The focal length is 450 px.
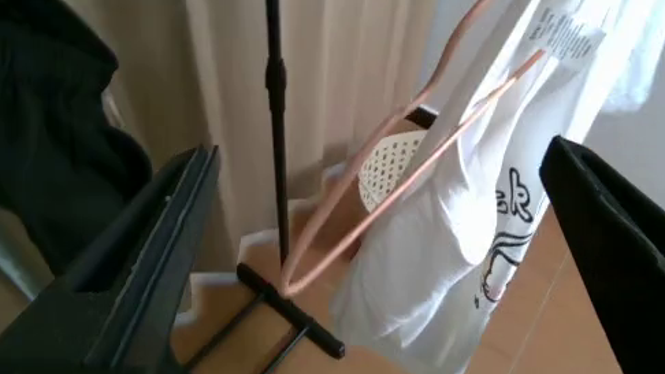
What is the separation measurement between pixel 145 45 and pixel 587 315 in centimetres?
136.9

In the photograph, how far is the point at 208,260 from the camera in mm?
1291

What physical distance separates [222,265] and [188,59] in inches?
26.95

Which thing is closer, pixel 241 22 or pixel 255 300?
pixel 241 22

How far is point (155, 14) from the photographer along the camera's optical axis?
72.1 cm

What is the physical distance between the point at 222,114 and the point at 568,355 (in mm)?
1131

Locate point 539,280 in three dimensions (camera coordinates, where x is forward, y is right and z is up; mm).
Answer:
(1394, 662, -296)

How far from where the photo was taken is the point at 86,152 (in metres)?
0.370

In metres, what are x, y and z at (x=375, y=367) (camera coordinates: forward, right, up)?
(1.209, 0.119, -0.490)

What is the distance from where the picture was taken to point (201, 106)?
0.904 m

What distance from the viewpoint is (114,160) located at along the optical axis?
38.4cm

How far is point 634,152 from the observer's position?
1307 millimetres

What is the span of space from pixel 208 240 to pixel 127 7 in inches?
27.01

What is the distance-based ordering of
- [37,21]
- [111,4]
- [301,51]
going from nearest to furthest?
[37,21] < [111,4] < [301,51]

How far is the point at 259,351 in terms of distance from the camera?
121.3 cm

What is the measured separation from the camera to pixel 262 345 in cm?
122.5

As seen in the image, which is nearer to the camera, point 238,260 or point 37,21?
point 37,21

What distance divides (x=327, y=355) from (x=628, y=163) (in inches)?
42.61

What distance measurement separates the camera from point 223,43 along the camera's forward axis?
0.868 meters

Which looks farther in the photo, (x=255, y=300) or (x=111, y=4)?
(x=255, y=300)

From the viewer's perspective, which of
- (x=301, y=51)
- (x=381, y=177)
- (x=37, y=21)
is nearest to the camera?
(x=37, y=21)

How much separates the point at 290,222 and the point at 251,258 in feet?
0.553

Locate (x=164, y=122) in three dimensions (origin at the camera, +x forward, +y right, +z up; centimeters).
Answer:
(87.6, -32.7, 12.6)
